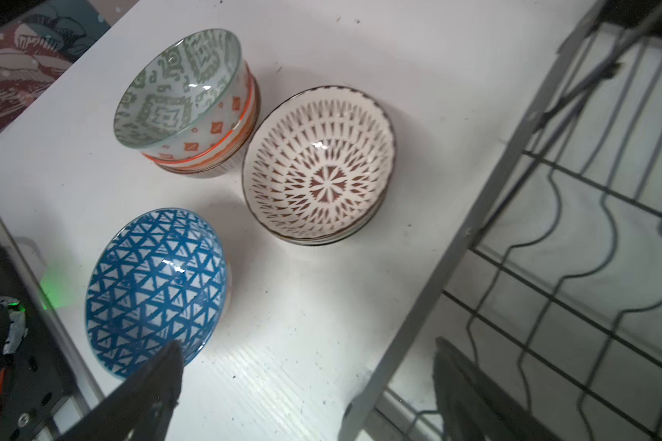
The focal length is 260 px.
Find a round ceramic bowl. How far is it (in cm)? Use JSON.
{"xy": [322, 146], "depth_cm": 23.3}
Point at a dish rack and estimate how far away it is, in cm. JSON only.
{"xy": [552, 294], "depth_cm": 18.4}
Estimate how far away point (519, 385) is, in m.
0.174
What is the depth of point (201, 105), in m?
0.257
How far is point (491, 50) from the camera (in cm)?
27.3
